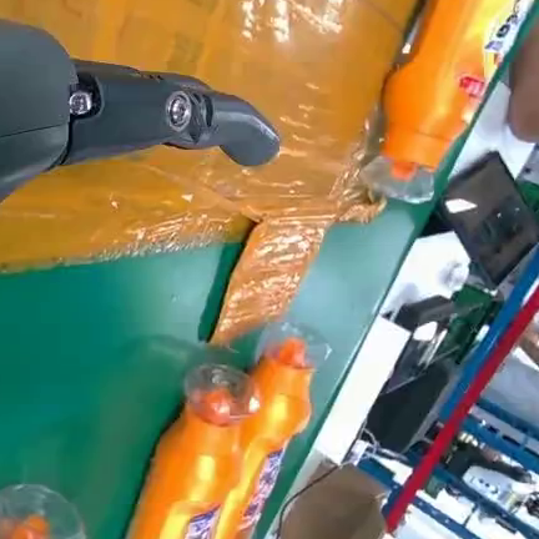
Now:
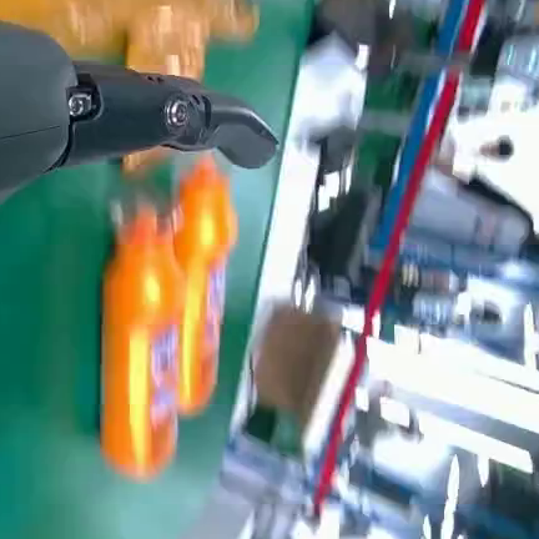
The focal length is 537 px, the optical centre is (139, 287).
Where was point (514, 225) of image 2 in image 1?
out of view
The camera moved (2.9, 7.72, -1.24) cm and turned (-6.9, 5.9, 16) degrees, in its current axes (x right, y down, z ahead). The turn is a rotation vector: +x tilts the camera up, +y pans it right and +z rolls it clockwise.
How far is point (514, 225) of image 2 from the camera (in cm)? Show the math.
In image 1: out of view, so can't triangulate
Depth ≈ 247.8 cm
